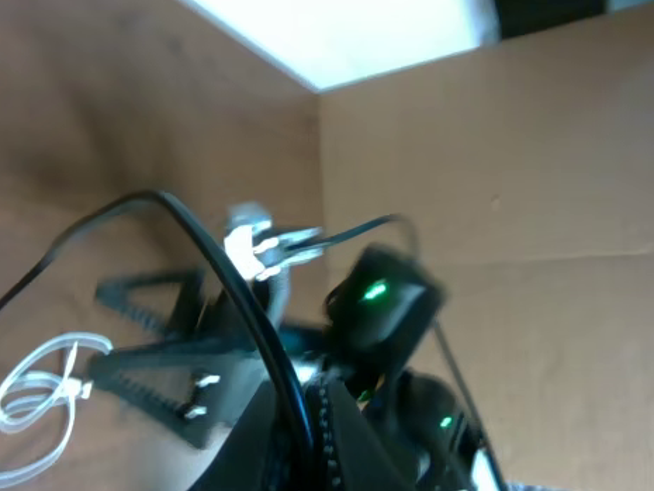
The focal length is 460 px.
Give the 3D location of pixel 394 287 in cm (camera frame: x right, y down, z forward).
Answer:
(4.5, 2.8, 31.0)

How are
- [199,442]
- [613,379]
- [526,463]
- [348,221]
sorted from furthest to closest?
[348,221] → [526,463] → [613,379] → [199,442]

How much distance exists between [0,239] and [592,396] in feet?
2.914

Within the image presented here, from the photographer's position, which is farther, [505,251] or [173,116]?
[505,251]

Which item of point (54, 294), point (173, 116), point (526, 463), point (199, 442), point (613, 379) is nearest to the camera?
point (199, 442)

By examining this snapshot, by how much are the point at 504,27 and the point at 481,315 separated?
0.539 metres

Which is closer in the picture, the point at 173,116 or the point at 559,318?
the point at 173,116

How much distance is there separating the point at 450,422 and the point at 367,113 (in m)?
0.767

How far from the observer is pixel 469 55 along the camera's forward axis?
2.917ft

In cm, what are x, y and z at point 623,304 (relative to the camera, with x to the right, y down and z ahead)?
(48.8, 9.7, 77.4)

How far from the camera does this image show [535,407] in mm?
838

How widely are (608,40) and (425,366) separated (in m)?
0.663

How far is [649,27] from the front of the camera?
0.760 m

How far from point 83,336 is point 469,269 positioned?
67.6cm

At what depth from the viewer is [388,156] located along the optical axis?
96.1 cm

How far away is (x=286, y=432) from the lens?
0.078m

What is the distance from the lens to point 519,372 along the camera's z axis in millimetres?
849

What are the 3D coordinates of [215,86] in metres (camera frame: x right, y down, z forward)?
(-0.174, -0.248, 0.704)

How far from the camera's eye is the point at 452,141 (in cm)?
90.2

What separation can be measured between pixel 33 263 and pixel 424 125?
739 millimetres

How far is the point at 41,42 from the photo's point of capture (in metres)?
0.448

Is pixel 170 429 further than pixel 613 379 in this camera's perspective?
No

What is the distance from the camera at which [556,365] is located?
2.695ft
